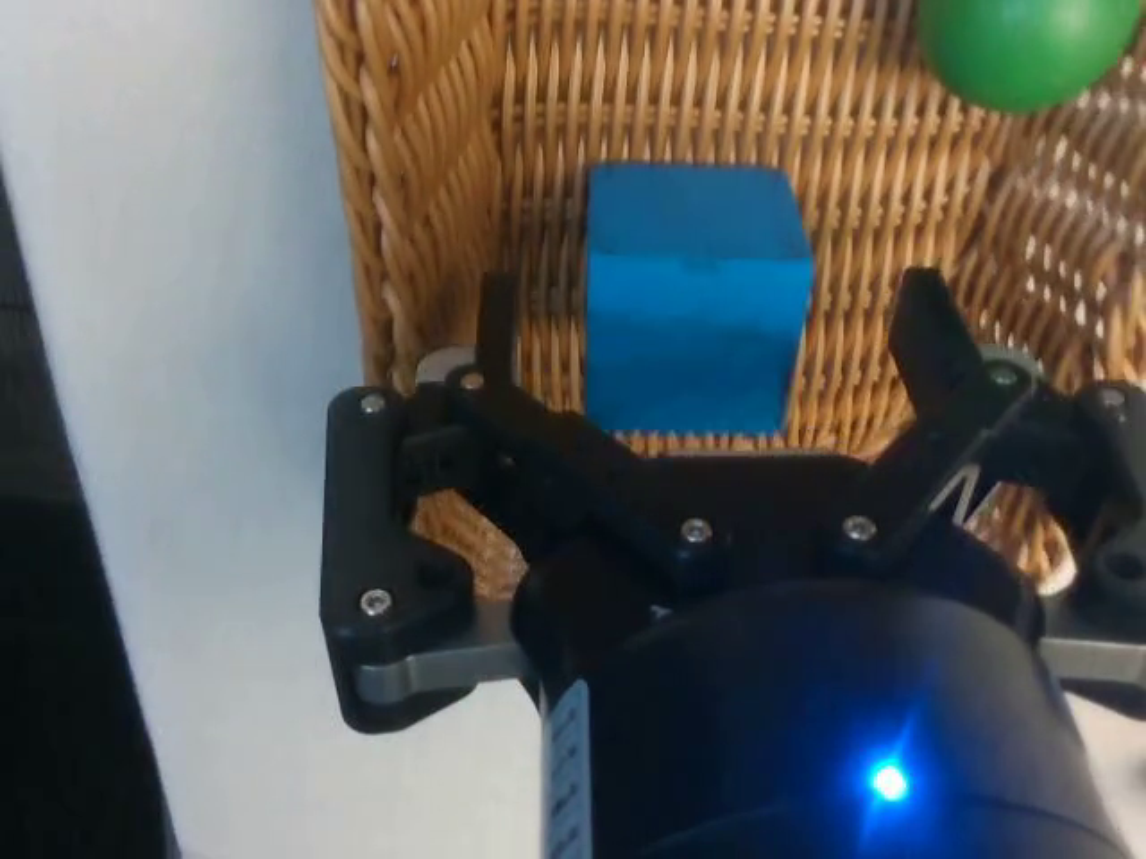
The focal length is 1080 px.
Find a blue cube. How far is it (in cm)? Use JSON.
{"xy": [690, 296], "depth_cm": 23.7}
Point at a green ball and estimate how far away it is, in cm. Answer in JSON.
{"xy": [1023, 45], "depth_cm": 21.9}
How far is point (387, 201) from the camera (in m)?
0.227
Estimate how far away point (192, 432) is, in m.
0.357
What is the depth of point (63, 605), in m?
1.359
